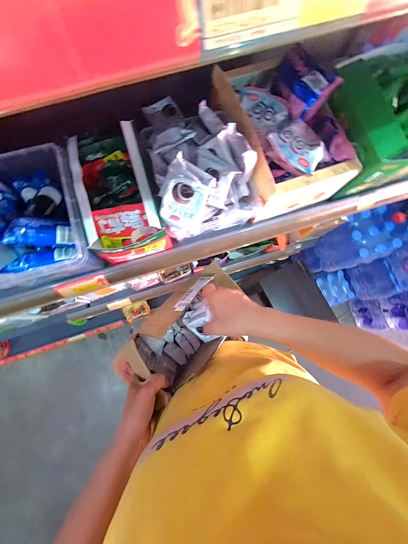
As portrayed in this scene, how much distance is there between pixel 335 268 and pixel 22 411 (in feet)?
5.867

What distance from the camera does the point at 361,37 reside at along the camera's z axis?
53.8 centimetres

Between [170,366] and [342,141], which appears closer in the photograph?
[342,141]

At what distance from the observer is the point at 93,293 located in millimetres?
764

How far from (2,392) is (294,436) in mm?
1725

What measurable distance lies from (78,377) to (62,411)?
0.652ft

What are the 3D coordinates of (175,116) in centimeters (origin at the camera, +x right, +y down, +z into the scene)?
(-6.0, -32.6, 46.7)

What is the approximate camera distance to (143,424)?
32.5 centimetres

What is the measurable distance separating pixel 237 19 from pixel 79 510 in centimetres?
45.9

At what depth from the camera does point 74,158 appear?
33.9cm

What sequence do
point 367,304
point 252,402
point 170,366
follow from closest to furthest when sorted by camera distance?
point 252,402, point 170,366, point 367,304

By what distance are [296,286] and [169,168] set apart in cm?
84.8

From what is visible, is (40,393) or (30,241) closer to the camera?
(30,241)

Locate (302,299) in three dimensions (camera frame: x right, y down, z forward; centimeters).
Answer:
(43.1, 12.0, 98.4)

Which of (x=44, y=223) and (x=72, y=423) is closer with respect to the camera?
(x=44, y=223)

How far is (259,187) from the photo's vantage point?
1.189ft

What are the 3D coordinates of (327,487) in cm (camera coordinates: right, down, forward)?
(8.7, 15.3, 15.9)

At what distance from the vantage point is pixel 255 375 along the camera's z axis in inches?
11.72

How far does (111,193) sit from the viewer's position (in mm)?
375

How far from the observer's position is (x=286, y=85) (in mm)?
387

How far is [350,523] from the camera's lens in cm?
14.0

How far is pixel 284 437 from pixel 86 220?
34.5cm

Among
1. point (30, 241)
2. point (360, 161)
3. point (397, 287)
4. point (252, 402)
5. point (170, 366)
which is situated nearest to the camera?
point (252, 402)
